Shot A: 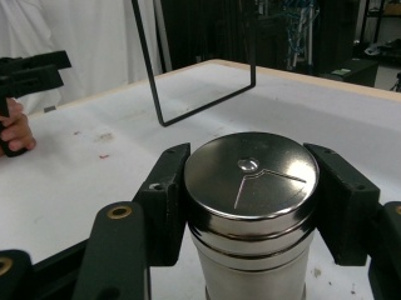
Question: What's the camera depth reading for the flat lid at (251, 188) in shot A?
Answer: 75 mm

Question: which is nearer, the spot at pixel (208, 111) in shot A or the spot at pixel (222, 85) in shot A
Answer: the spot at pixel (208, 111) in shot A

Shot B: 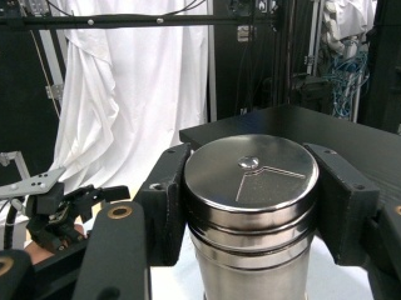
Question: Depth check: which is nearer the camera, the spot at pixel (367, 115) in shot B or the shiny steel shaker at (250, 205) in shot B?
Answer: the shiny steel shaker at (250, 205) in shot B

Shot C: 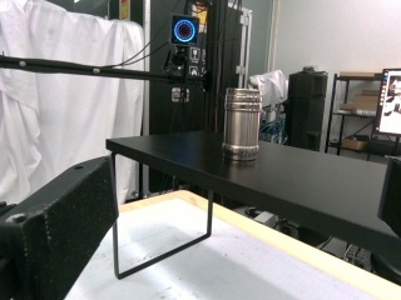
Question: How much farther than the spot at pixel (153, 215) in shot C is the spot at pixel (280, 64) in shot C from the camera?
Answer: 2811 mm

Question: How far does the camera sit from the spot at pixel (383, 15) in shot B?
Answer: 1910 mm

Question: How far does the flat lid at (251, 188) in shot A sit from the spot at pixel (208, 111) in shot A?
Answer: 349 mm

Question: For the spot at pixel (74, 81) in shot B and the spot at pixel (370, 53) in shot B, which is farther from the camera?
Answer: the spot at pixel (370, 53) in shot B

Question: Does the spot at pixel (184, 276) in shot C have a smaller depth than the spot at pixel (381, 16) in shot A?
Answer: yep

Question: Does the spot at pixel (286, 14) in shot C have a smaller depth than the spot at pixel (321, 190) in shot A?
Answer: nope

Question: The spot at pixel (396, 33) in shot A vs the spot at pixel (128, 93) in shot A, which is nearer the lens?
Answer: the spot at pixel (128, 93) in shot A

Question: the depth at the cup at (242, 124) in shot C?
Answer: 294 mm

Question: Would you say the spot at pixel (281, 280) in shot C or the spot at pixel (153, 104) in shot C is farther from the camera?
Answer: the spot at pixel (153, 104) in shot C

